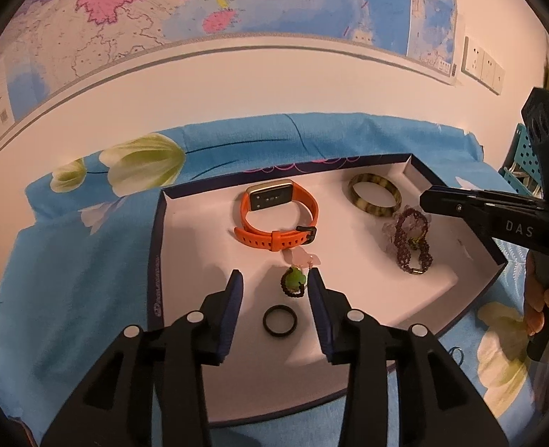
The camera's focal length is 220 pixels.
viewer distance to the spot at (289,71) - 23 centimetres
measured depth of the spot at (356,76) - 24 centimetres
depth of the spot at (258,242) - 17 centimetres
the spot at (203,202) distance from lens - 20 centimetres
